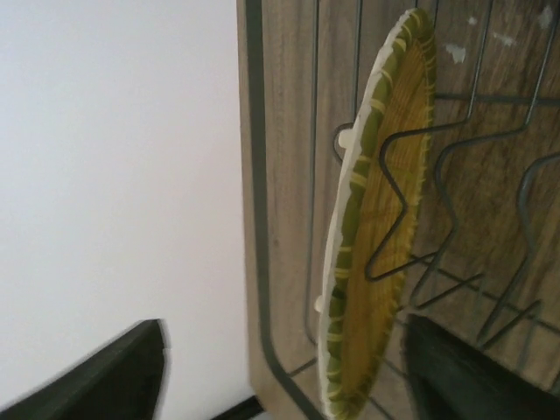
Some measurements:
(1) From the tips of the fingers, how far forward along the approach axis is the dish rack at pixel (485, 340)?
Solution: 9.8 centimetres
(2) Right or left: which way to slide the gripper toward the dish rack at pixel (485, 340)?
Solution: right
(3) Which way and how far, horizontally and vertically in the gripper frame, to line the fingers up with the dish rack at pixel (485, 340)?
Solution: 13.4 centimetres to the right, 10.2 centimetres down
